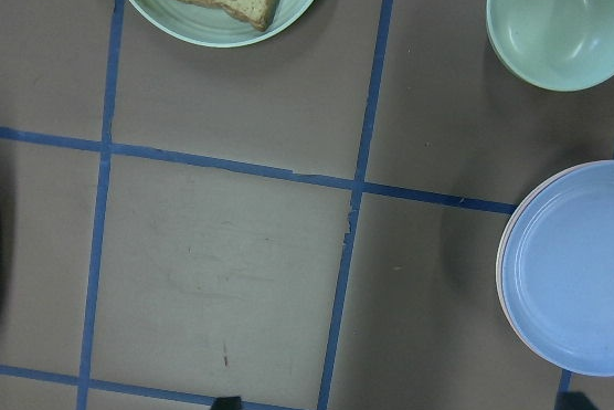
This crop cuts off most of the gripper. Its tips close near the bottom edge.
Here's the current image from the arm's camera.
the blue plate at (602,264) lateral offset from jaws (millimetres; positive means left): -229
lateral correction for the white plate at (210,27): left
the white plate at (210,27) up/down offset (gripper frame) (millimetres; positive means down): -201
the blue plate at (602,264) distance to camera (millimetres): 501
